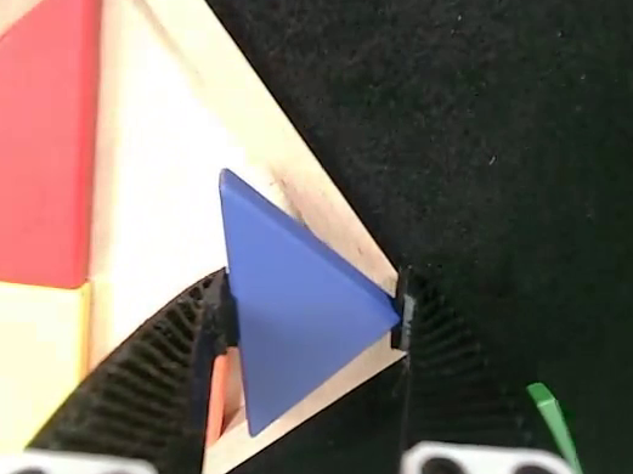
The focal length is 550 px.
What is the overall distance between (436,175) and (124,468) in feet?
0.314

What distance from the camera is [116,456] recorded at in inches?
3.13

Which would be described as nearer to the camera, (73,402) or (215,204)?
(73,402)

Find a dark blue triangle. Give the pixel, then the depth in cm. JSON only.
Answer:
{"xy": [293, 286], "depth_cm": 12.2}

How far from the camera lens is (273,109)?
0.404ft

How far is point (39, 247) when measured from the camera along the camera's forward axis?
0.125m

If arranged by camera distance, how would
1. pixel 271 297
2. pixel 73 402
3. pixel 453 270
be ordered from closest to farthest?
pixel 73 402, pixel 271 297, pixel 453 270

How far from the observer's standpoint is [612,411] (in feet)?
0.551

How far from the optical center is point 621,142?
5.55 inches

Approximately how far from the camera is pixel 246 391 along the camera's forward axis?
0.429ft

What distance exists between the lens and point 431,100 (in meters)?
0.131

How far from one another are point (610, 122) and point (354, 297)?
78 millimetres

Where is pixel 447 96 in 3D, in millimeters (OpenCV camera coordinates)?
(31, -33, 131)

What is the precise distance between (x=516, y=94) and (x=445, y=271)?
0.047 metres

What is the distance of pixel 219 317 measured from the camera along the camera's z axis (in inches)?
4.60

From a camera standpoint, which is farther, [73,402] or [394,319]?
[394,319]

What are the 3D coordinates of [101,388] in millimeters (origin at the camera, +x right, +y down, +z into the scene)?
(-36, 25, 92)

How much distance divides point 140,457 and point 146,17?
8.6 centimetres

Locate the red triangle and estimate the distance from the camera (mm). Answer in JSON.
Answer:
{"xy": [0, 165], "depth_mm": 117}
